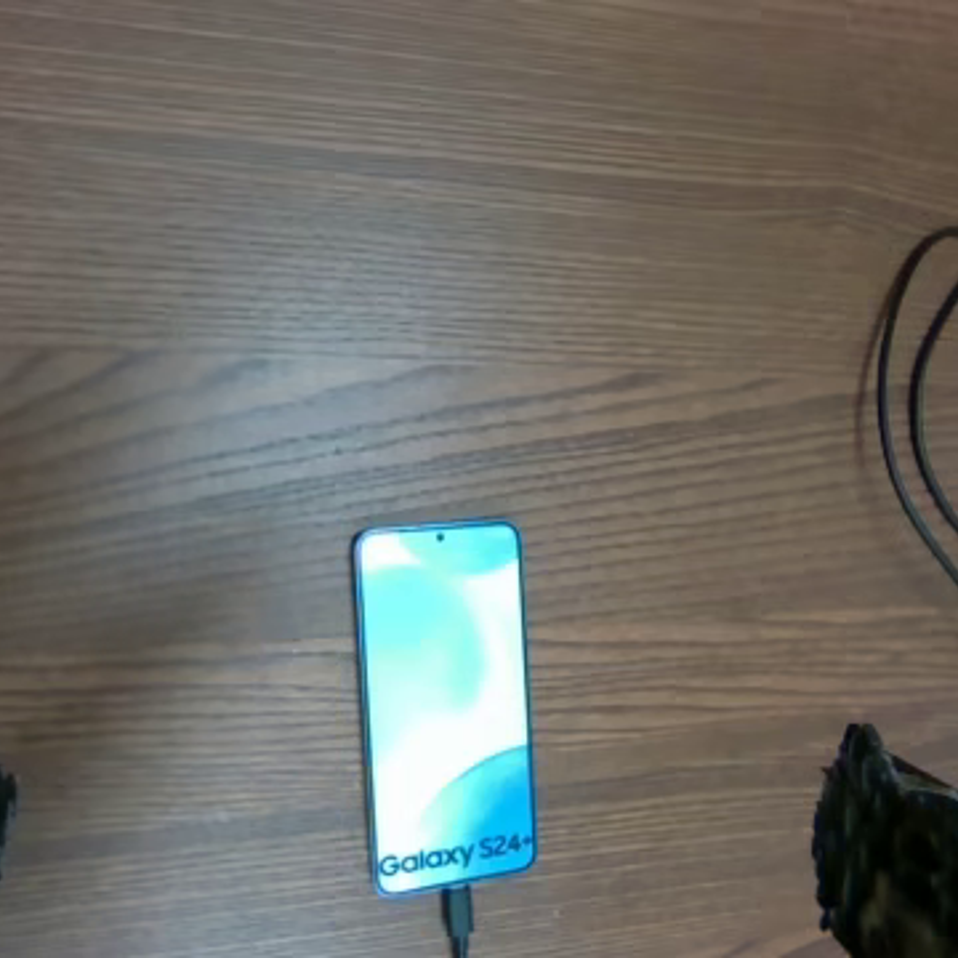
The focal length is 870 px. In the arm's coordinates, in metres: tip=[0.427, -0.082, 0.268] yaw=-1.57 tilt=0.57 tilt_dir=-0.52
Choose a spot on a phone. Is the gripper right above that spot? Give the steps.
Phone: pixel (440, 616)
Where the gripper would land: (214, 582)
Gap right in the image ~ 0.095 m
Gap up in the image ~ -0.015 m
Image right, in the arm's axes = (cos(yaw), sin(yaw)) = (cos(-1.57), sin(-1.57)) = (0.001, -1.000)
Image up, in the arm's axes = (-sin(yaw), cos(yaw)) = (1.000, 0.001)
Move = gap right * image right + gap up * image up = 0.095 * (0.001, -1.000) + (-0.015) * (1.000, 0.001) = (-0.015, -0.095) m
New position = tip + move = (0.427, -0.082) + (-0.015, -0.095) = (0.412, -0.177) m
Length of the move = sqrt((-0.015)**2 + (-0.095)**2) = 0.096 m
Lined up (within 0.02 m)? 0.096 >= 0.02, so no
